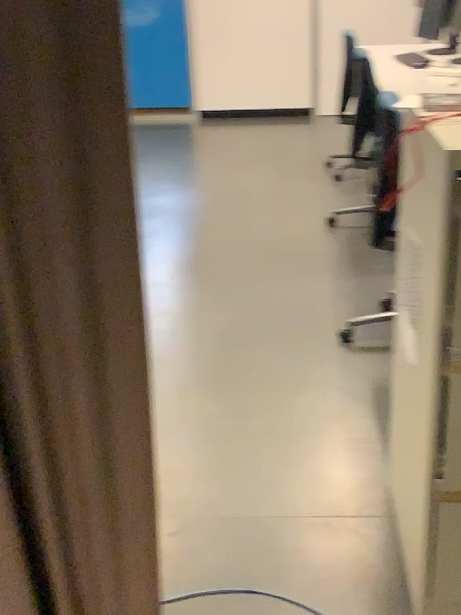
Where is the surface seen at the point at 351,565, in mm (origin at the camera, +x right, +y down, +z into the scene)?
(312, 665, 2255)

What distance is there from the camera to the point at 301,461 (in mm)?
2734

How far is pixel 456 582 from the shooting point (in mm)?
1987

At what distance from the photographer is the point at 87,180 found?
147 centimetres

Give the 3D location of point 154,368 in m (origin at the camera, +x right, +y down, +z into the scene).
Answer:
(-0.29, 0.23, 3.39)

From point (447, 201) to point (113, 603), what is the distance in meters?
1.03

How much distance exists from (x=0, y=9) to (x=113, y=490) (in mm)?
868

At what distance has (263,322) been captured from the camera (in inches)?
149

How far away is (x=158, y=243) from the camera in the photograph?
16.0 ft

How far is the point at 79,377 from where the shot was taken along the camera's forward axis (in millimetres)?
1599

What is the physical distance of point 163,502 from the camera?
2.55 meters

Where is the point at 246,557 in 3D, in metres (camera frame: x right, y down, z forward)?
(0.04, 0.66, 2.31)

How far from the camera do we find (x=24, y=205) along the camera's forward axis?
1468mm

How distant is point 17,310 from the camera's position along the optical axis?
1561 mm
